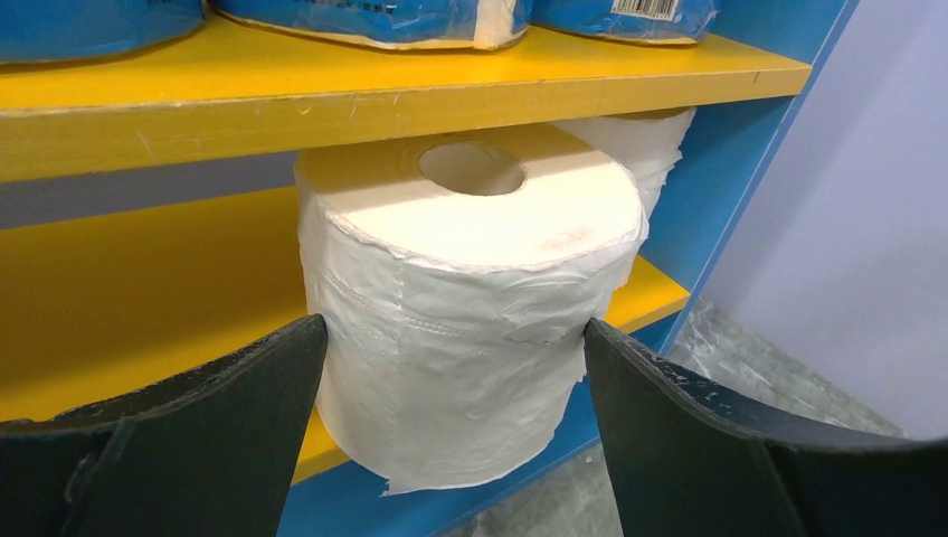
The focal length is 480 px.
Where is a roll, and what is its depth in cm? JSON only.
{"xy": [475, 229], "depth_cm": 12.4}
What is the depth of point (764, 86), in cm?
19.6
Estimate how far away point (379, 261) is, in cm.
11.6
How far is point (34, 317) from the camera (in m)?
0.207
